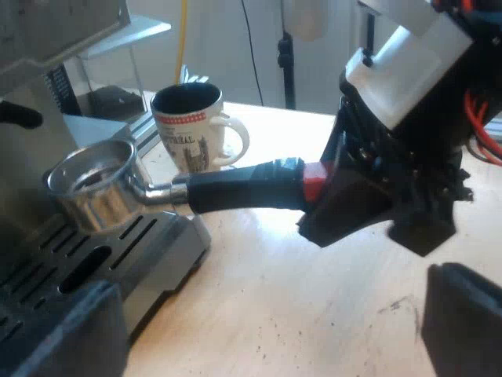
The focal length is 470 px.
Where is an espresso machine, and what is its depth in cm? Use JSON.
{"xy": [78, 267], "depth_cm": 39.3}
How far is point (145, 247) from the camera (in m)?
0.41
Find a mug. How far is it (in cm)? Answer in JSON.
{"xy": [192, 129], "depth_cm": 50.6}
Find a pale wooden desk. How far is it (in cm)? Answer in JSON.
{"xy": [298, 298], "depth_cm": 41.8}
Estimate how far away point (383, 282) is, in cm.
42.4
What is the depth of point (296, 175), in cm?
27.5
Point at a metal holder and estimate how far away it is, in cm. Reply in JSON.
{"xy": [236, 188], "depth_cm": 29.0}
